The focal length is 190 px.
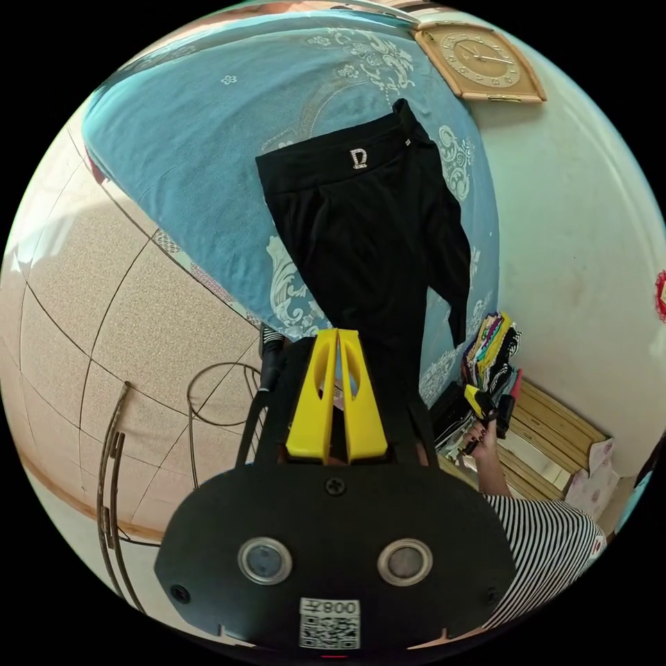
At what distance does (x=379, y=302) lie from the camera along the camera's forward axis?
0.423 metres

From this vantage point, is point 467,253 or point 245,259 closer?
point 245,259

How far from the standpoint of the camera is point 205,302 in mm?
768

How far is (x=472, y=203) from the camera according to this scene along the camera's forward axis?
511 millimetres

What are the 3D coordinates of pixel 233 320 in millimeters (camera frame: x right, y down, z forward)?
(-495, -88, 880)

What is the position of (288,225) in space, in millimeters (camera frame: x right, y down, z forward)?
(-72, -177, 269)

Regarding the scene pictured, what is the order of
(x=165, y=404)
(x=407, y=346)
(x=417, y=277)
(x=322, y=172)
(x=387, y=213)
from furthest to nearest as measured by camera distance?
(x=165, y=404) → (x=407, y=346) → (x=417, y=277) → (x=387, y=213) → (x=322, y=172)

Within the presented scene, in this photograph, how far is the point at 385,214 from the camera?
0.343m

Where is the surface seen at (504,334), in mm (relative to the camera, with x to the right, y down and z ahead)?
(1007, -24, 898)

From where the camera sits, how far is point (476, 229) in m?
0.588

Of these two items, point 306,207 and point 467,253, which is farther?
point 467,253

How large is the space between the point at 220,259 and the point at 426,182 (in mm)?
475

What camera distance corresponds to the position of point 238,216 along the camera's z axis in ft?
0.760

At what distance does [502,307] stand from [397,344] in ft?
3.984

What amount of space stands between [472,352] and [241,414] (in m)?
1.533

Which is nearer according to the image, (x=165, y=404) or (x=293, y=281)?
(x=293, y=281)

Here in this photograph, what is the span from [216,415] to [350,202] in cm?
132.8

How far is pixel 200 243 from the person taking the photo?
22.4 cm

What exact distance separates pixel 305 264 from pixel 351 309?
0.134 meters

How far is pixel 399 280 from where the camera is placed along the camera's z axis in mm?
428

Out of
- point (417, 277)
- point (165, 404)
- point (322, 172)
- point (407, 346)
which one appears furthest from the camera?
point (165, 404)

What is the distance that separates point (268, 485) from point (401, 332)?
20.49 inches

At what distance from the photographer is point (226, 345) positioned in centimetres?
91.7
